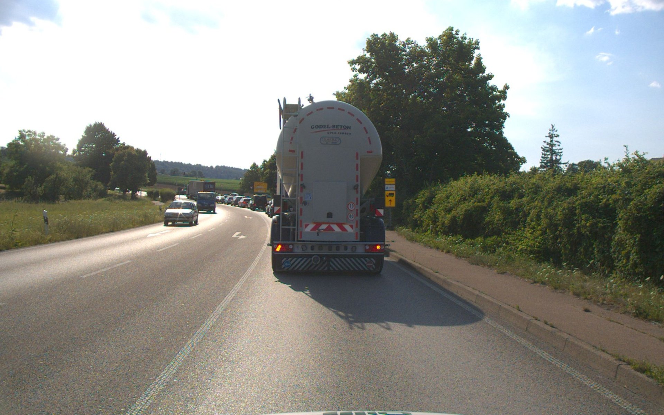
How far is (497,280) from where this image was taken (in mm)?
10824

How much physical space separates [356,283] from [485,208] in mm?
7786

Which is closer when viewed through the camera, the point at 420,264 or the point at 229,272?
the point at 229,272

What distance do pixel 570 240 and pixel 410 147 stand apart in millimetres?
23572

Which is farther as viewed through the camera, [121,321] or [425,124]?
[425,124]

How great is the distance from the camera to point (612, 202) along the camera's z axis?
1111 centimetres

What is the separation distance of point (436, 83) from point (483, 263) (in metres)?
21.9

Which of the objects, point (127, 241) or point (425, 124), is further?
point (425, 124)

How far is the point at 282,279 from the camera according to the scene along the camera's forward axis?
1155 cm

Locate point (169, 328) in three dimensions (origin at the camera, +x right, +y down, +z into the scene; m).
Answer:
(-2.06, 1.45, 6.85)

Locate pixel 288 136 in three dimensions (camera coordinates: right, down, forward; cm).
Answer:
(-109, -144, 1236)

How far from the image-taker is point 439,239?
21040 millimetres

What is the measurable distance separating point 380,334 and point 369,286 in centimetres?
435

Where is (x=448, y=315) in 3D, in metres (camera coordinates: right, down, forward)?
(1.58, 1.51, 7.95)

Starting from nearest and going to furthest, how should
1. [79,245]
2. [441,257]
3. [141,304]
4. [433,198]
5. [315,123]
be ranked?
[141,304], [315,123], [441,257], [79,245], [433,198]

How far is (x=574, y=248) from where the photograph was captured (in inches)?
468

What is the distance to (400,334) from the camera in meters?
6.70

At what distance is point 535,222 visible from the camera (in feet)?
44.3

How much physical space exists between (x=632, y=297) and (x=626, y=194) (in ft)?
8.32

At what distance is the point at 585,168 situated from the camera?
1336 cm

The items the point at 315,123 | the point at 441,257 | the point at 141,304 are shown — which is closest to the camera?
the point at 141,304

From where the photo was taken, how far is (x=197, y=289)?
987 centimetres

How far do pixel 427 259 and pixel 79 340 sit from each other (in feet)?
33.3
